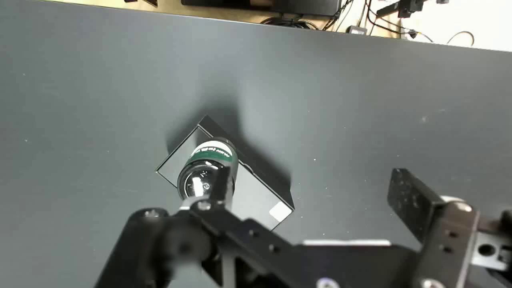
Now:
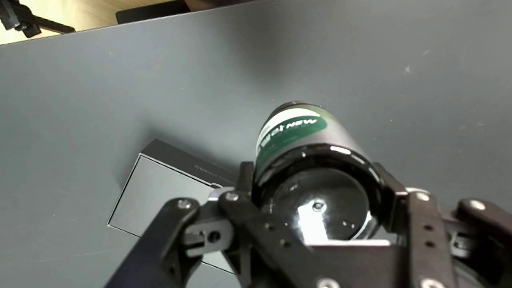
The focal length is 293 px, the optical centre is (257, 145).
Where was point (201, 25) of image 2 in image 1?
[270, 37]
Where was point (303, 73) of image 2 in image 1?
[339, 97]
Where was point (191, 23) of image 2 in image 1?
[263, 33]
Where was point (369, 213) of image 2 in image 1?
moved
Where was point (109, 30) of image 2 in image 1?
[198, 20]
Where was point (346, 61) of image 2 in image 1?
[376, 98]
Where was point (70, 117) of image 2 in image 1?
[146, 79]
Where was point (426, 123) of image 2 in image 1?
[425, 166]
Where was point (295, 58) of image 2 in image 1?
[337, 84]
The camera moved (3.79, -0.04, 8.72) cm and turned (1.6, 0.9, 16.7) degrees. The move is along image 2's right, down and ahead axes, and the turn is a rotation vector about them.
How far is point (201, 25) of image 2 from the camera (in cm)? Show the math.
In image 1: (270, 37)
Lens distortion: small
Corrected for the turn = (270, 37) rotated by (-1.6, -0.9, -16.7) degrees = (235, 48)
Disparity in x = 235 - 201 = 34 px
Pixels from centre = 235 - 257 = -22 px
Depth = (focal length * move right - pixels from centre * move ahead) / disparity = (293 * 3.79 - (-22) * 8.72) / 34 = (1110.47 - (-191.84)) / 34 = 1302.31 / 34 = 38.3 cm
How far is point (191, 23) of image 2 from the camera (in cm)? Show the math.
In image 1: (263, 33)
Lens distortion: small
Corrected for the turn = (263, 33) rotated by (-1.6, -0.9, -16.7) degrees = (227, 46)
Disparity in x = 227 - 191 = 36 px
Pixels from centre = 227 - 257 = -30 px
Depth = (focal length * move right - pixels from centre * move ahead) / disparity = (293 * 3.79 - (-30) * 8.72) / 36 = (1110.47 - (-261.6)) / 36 = 1372.07 / 36 = 38.1 cm
